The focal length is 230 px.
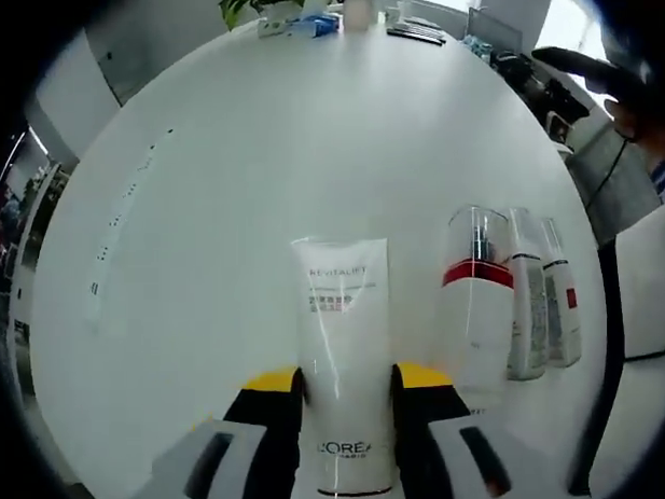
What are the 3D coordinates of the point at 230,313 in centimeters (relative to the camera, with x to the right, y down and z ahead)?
(-6.6, 3.9, 13.1)

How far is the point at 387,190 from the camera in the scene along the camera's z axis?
0.535ft

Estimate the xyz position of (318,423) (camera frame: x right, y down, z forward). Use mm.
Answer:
(-8, 84, 88)

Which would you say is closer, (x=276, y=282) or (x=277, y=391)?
(x=277, y=391)

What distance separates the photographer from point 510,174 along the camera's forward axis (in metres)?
0.174

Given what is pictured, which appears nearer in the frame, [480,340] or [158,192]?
[480,340]

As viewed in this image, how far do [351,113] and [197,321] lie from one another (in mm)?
231

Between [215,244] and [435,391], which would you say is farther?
[215,244]

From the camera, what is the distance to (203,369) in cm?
11.6

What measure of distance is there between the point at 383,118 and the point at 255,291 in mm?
201

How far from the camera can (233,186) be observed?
6.76 inches

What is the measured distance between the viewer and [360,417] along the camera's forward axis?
8.6 cm

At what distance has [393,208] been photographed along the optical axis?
15.6cm

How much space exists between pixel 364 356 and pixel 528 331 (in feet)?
0.335

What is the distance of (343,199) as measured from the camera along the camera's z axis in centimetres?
16.1

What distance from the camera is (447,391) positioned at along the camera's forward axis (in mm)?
70

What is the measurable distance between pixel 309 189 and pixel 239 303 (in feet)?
0.311
